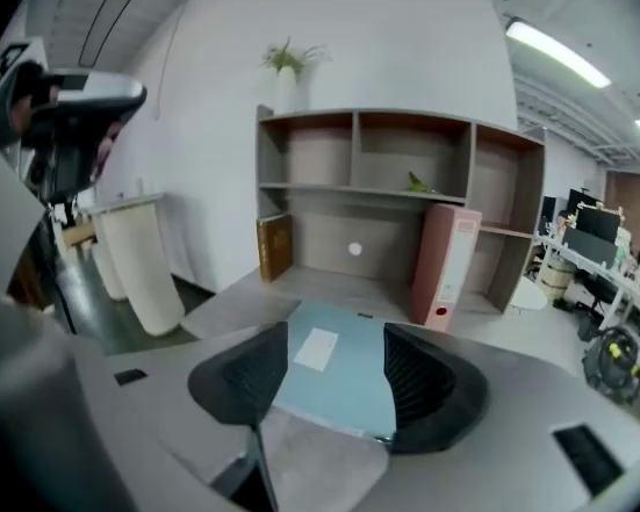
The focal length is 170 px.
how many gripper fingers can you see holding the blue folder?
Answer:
two fingers
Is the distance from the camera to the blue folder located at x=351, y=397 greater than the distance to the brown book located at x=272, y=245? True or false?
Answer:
false
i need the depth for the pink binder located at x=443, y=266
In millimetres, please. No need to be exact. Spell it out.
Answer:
three hundred twenty millimetres
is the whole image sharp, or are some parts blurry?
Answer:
some parts are blurry, like the lower left
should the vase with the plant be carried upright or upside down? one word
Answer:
upright
